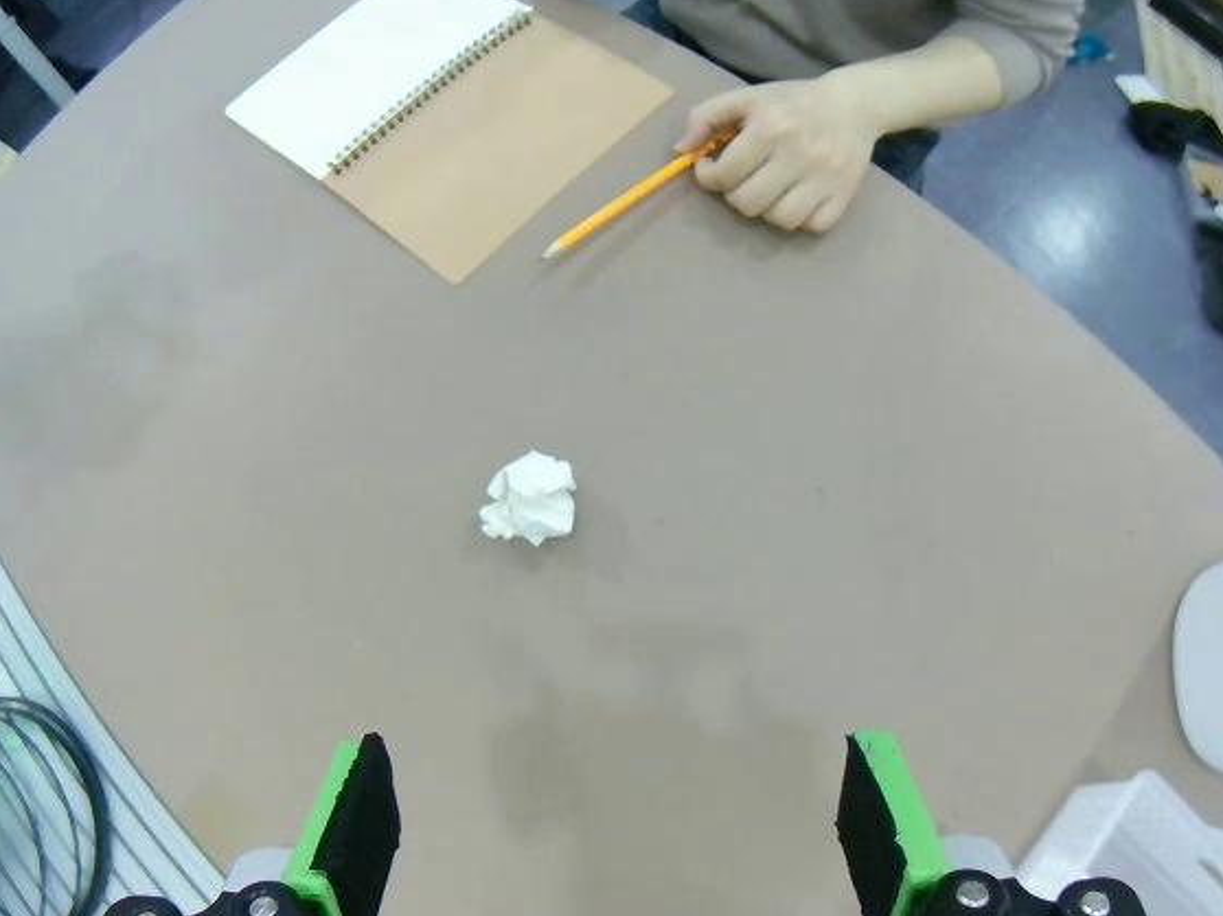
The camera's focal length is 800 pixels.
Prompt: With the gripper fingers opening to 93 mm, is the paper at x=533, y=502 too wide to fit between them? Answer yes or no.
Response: No

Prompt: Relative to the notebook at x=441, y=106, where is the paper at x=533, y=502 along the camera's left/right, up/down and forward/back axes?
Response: Right 84 mm, then down 284 mm, then back 94 mm

